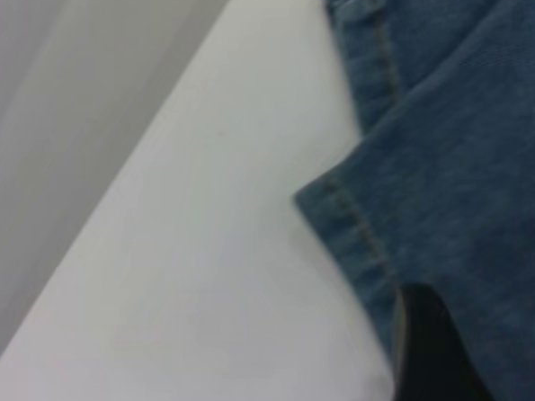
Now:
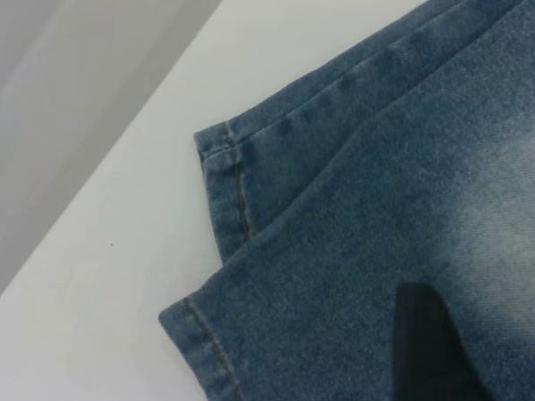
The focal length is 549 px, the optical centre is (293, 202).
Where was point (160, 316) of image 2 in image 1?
[294, 199]
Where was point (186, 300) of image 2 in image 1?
[325, 177]
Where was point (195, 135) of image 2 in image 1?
out of view
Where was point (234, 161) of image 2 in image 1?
[375, 7]
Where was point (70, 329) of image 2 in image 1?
[191, 223]
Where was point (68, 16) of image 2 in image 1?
out of view
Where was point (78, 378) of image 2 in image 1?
[205, 276]
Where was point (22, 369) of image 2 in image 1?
[140, 270]
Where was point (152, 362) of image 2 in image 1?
[290, 251]
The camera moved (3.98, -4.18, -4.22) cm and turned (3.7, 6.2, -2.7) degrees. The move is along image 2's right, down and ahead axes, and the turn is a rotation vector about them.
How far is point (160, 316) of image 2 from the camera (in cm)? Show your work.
Match in image 1: (294, 199)
Lens distortion: small
With the camera's turn undone = (294, 199) rotated by (-3.7, -6.2, 2.7) degrees = (234, 233)
Parallax in y = 233 - 316 = -83 px
Pixels from centre = 233 - 202 = 31 px
Depth = (focal length * move down - pixels from centre * move ahead) / parallax = (549 * (-4.18) - 31 * (-4.22)) / (-83) = (-2294.82 - (-130.82)) / (-83) = -2164 / (-83) = 26.1 cm
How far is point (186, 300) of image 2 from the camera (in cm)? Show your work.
Match in image 1: (325, 177)
Lens distortion: small
With the camera's turn undone = (325, 177) rotated by (-3.7, -6.2, 2.7) degrees = (266, 213)
Parallax in y = 213 - 300 = -87 px
Pixels from centre = 213 - 202 = 11 px
Depth = (focal length * move down - pixels from centre * move ahead) / parallax = (549 * (-4.18) - 11 * (-4.22)) / (-87) = (-2294.82 - (-46.42)) / (-87) = -2248.4 / (-87) = 25.8 cm
